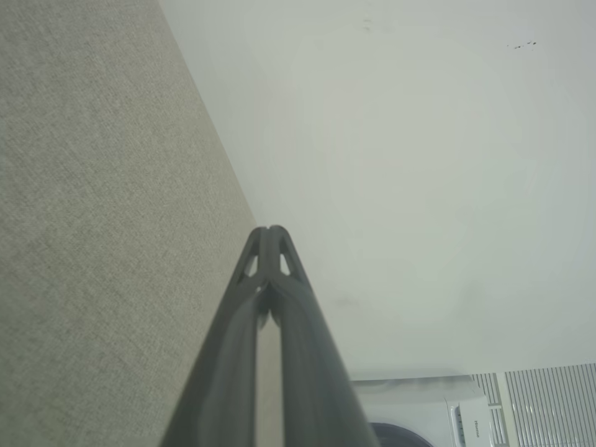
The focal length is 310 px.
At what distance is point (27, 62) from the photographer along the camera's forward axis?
0.151 m

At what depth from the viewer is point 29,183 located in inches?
5.66

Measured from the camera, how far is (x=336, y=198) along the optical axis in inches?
28.55

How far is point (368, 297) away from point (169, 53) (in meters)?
0.820

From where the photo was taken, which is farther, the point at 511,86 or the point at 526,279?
the point at 526,279

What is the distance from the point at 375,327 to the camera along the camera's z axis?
1026 mm

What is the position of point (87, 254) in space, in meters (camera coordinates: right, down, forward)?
(-0.123, 0.018, 0.171)

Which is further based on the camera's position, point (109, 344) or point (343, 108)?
point (343, 108)

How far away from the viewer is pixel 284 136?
2.077ft

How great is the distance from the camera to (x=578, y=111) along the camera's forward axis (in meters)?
0.597

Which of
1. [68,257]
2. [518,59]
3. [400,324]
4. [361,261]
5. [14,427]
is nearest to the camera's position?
[14,427]

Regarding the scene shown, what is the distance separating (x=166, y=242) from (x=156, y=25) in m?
0.232

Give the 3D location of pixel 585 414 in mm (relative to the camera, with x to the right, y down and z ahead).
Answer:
(1025, 682, 1084)

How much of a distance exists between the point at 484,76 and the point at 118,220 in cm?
65.1

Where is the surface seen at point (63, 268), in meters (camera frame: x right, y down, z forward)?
(-0.126, 0.024, 0.156)

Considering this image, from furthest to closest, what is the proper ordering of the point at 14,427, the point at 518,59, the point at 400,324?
the point at 400,324
the point at 518,59
the point at 14,427

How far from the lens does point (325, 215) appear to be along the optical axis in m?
0.755

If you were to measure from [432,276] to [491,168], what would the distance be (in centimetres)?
34.1

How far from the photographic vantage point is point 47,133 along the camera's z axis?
15.7cm

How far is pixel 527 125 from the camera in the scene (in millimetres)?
617

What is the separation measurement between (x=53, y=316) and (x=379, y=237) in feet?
2.389

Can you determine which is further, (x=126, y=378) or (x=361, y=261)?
(x=361, y=261)

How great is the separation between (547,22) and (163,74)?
63.2cm
